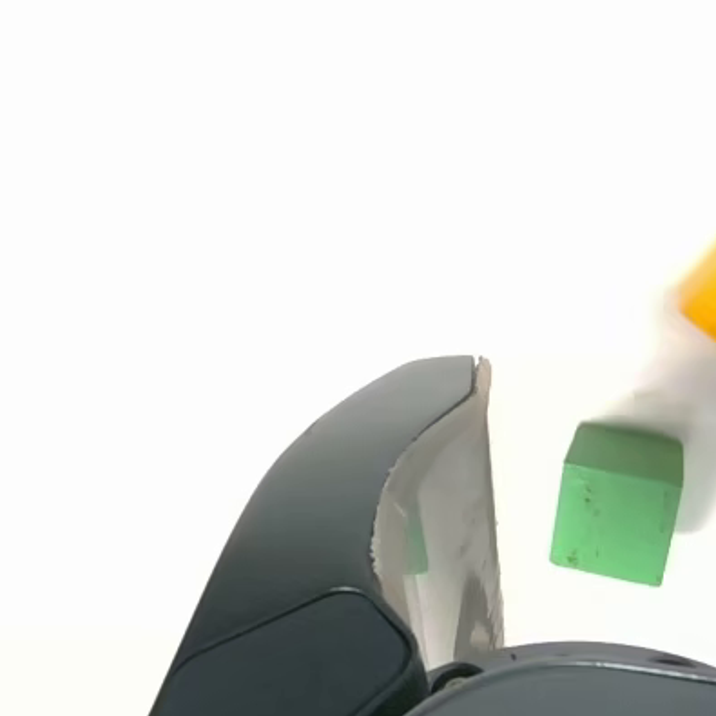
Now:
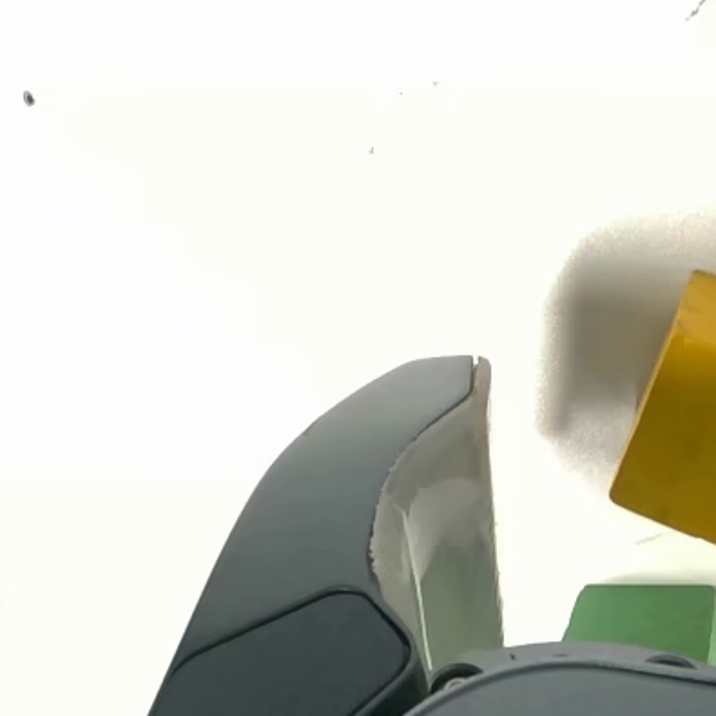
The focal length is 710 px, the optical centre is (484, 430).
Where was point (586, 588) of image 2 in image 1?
[583, 421]
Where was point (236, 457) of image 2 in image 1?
[315, 242]
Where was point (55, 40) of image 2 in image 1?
out of view
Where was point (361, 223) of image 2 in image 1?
[527, 74]
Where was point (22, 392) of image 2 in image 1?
[109, 124]
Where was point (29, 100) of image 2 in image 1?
out of view
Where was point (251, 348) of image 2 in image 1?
[378, 148]
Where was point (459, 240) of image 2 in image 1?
[600, 112]
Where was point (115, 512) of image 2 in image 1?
[152, 267]
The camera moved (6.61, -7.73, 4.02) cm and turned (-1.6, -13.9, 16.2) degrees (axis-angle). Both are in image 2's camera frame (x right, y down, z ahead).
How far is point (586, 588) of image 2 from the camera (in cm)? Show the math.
Same point in image 1: (583, 421)
Lens distortion: small
With the camera's turn undone = (583, 421) rotated by (1.6, 13.9, -16.2) degrees = (756, 346)
Parallax in y = 346 − 588 = -242 px
Pixels from centre = 346 − 430 = -84 px
Depth = (focal length × move down − pixels from centre × move ahead) / parallax = (710 × (-7.73) − (-84) × 4.02) / (-242) = (-5488.3 − (-337.68)) / (-242) = -5150.62 / (-242) = 21.3 cm
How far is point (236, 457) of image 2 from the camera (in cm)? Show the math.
Same point in image 1: (315, 242)
Lens distortion: small
With the camera's turn undone = (315, 242) rotated by (1.6, 13.9, -16.2) degrees = (441, 257)
Parallax in x = 441 − 236 = 205 px
Pixels from centre = 441 − 484 = -43 px
Depth = (focal length × move right − pixels from centre × move ahead) / parallax = (710 × 6.61 − (-43) × 4.02) / 205 = (4693.1 − (-172.86)) / 205 = 4865.96 / 205 = 23.7 cm
